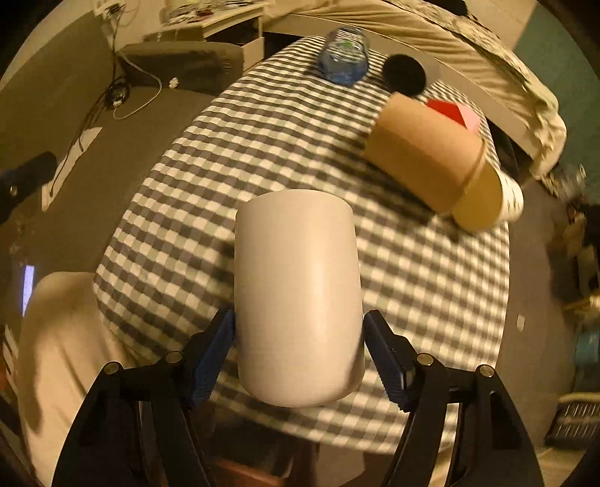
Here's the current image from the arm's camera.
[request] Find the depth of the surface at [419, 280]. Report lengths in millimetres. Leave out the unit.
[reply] 171
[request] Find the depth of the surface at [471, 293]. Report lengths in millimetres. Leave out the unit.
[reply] 170
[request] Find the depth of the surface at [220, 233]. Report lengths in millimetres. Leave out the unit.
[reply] 168
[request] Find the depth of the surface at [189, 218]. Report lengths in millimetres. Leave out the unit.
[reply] 170
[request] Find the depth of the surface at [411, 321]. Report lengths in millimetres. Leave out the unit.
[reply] 160
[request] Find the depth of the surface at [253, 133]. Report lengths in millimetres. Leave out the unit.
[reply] 203
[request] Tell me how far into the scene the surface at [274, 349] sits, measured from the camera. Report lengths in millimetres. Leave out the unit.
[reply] 91
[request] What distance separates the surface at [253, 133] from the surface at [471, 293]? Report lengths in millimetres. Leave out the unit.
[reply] 260
